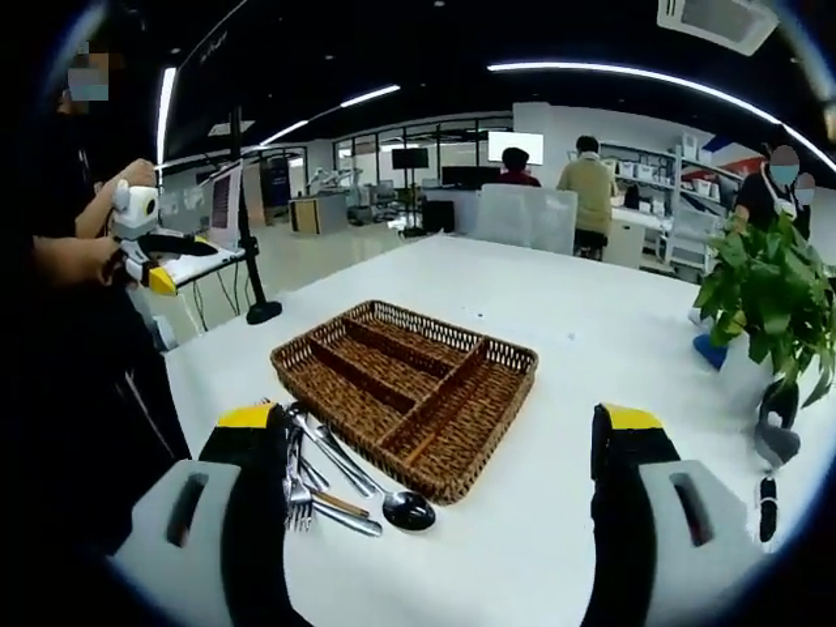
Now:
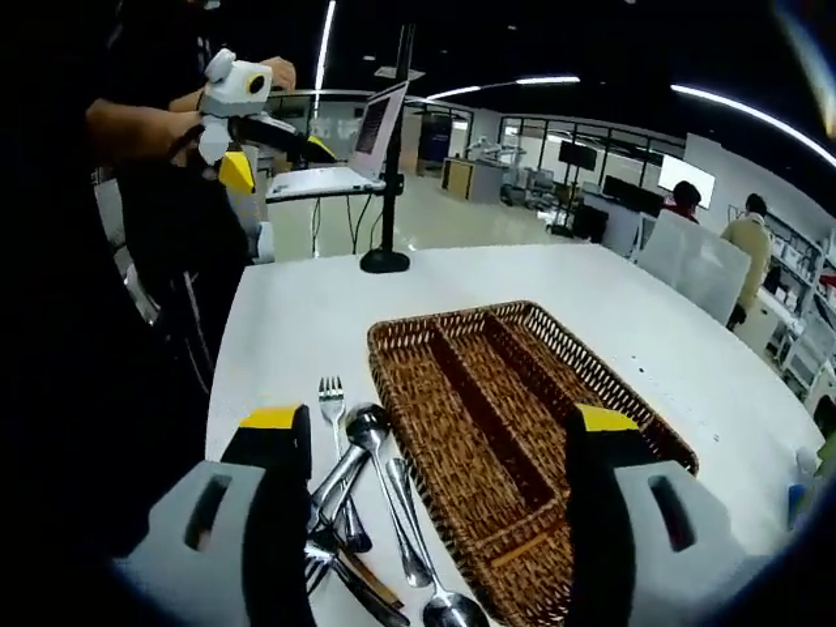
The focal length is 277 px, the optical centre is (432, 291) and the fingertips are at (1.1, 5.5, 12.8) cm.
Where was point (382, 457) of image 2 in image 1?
[310, 428]
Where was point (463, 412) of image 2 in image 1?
[348, 384]
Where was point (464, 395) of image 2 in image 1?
[346, 374]
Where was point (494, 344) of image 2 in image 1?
[357, 338]
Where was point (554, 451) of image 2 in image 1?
[419, 385]
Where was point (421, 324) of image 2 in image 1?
[301, 341]
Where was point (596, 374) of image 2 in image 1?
[434, 329]
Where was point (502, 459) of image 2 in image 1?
[383, 400]
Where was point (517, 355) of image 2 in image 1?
[375, 339]
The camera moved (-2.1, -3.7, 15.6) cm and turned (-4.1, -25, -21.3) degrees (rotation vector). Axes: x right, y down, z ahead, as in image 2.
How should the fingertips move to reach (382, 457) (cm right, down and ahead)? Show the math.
Match in image 1: (310, 428)
Lens distortion: too large to triangulate
Estimated depth ≈ 22.2 cm
Right of the camera ≈ -4.7 cm
Down from the camera ≈ 15.6 cm
From the fingertips = (right, down, depth) - fingertips = (-4.7, 15.6, 22.2) - (1.1, 5.5, 12.8) = (-5.8, 10.1, 9.4) cm
Is that point where the fingertips would close? no
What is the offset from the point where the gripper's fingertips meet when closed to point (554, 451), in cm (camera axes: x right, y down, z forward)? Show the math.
Match in image 1: (419, 385)
Lens distortion: too large to triangulate
Estimated depth ≈ 23.0 cm
Right of the camera ≈ 12.6 cm
Down from the camera ≈ 16.6 cm
From the fingertips = (right, down, depth) - fingertips = (12.6, 16.6, 23.0) - (1.1, 5.5, 12.8) = (11.5, 11.1, 10.2) cm
Is that point where the fingertips would close? no
